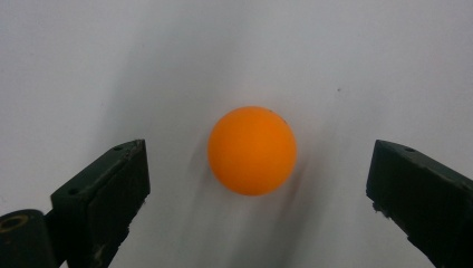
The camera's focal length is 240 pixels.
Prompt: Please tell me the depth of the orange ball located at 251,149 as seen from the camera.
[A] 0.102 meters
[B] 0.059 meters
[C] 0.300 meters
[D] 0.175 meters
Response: A

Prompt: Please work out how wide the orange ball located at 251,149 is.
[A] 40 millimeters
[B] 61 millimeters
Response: A

